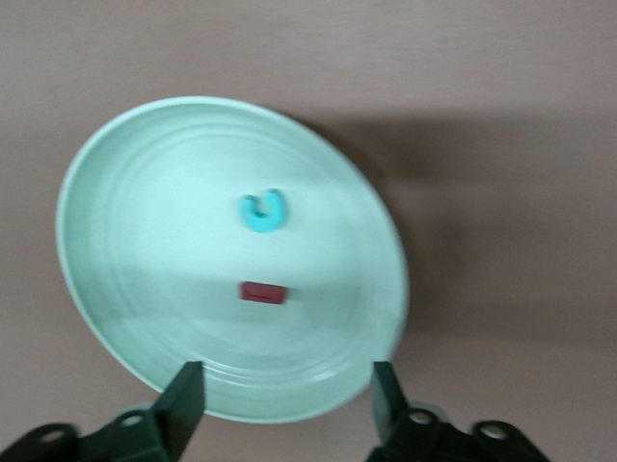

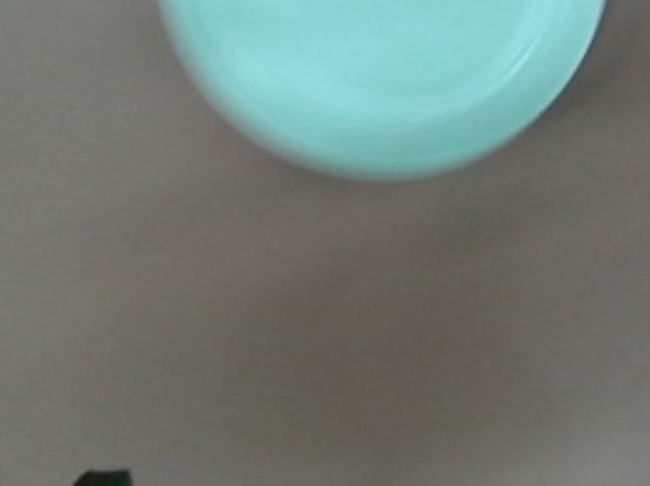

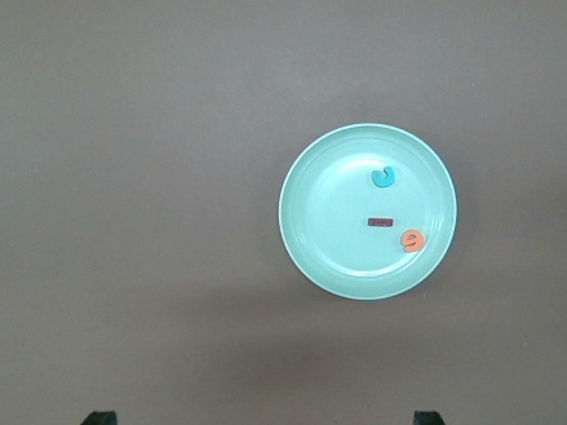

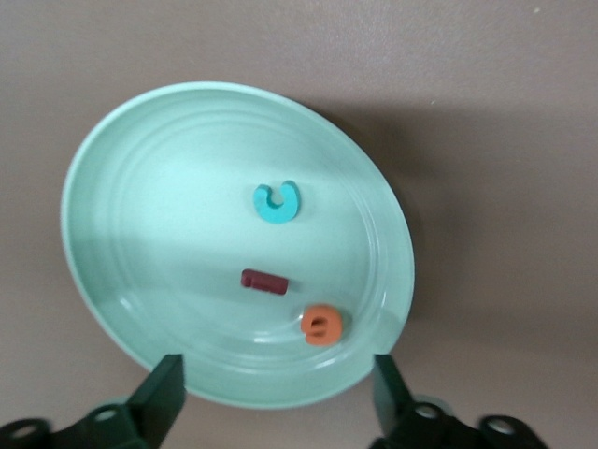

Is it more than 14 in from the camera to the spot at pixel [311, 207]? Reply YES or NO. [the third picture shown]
YES.
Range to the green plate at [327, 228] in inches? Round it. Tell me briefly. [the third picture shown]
Somewhere near 23 in.
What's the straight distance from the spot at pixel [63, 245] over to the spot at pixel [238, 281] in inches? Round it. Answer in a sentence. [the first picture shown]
It comes to 4 in.
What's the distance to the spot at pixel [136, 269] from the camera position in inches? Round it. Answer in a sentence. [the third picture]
The spot at pixel [136, 269] sits about 24 in away.
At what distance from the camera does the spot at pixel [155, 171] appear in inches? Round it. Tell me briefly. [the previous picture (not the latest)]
About 23 in from the camera.
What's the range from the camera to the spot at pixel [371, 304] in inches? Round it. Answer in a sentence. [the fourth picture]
It's 8 in away.
